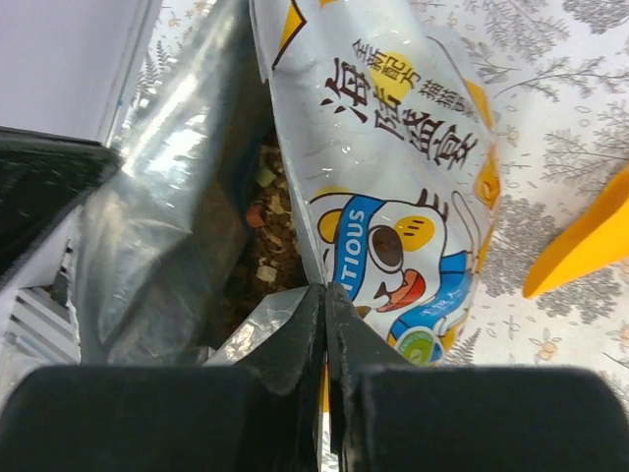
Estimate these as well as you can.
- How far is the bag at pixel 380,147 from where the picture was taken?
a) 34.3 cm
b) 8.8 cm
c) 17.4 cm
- c
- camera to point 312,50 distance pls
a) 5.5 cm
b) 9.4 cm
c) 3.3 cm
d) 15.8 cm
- d
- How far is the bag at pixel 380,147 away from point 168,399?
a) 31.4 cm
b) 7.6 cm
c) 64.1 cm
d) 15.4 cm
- d
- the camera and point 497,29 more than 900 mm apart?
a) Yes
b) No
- b
